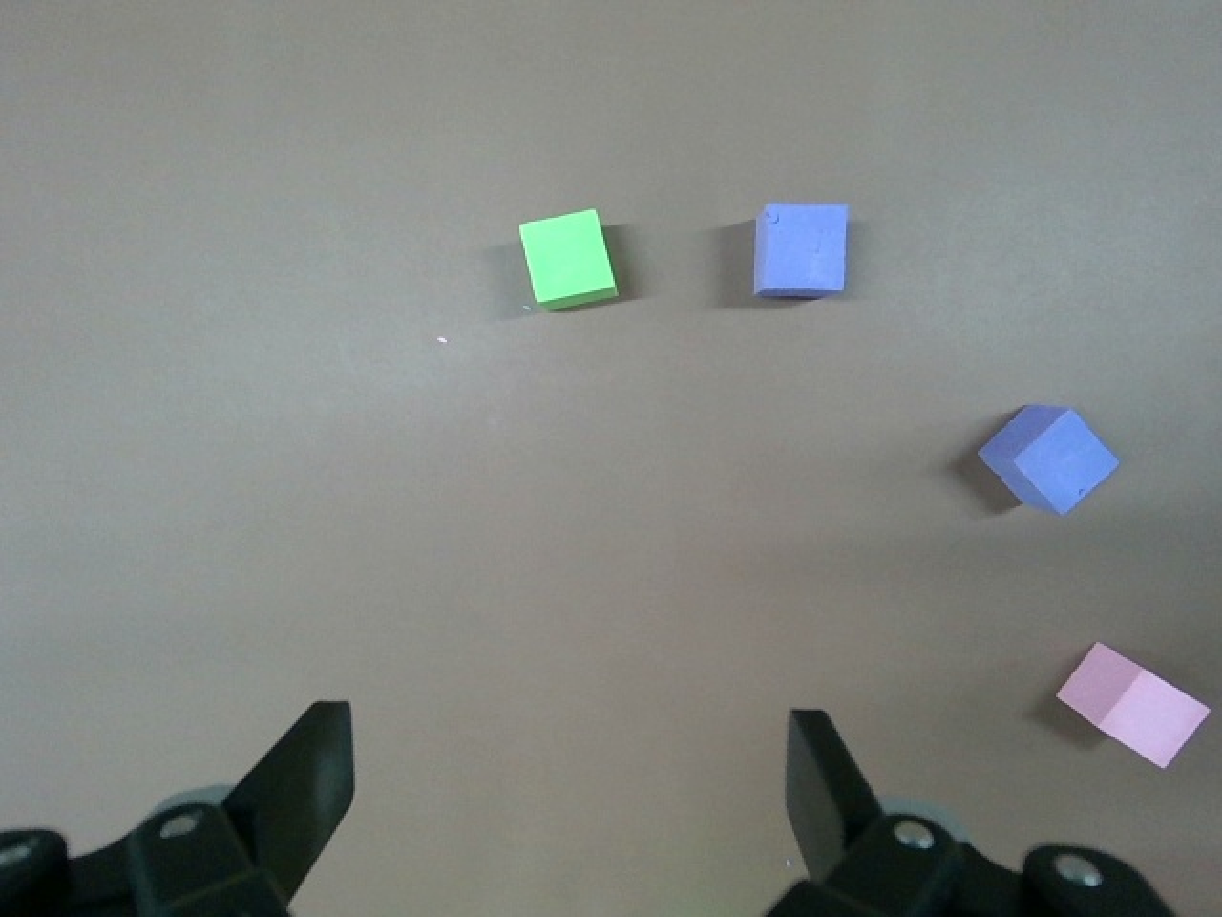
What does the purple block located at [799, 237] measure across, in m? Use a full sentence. To fit around the purple block located at [799, 237], the fingers should spread 0.064 metres.
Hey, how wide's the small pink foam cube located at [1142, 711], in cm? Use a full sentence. To fit around the small pink foam cube located at [1142, 711], the fingers should spread 5.6 centimetres.
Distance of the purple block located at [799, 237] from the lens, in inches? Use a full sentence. In camera coordinates, the purple block located at [799, 237] has a depth of 21.5 inches.
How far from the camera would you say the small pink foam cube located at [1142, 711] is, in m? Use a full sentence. The small pink foam cube located at [1142, 711] has a depth from the camera of 0.580 metres.
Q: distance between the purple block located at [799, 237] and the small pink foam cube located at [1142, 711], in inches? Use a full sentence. The distance separating the purple block located at [799, 237] and the small pink foam cube located at [1142, 711] is roughly 18.1 inches.
